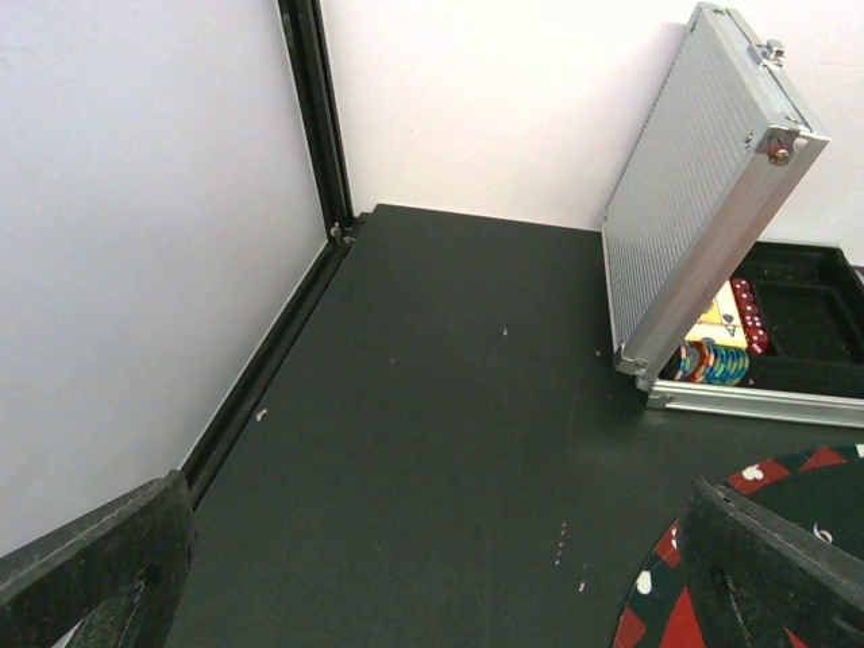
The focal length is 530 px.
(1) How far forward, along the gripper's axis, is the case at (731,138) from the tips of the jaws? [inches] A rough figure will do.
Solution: 10
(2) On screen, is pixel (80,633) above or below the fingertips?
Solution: Below.
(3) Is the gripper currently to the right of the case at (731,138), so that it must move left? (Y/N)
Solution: N.
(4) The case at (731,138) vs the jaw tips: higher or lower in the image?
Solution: Higher.
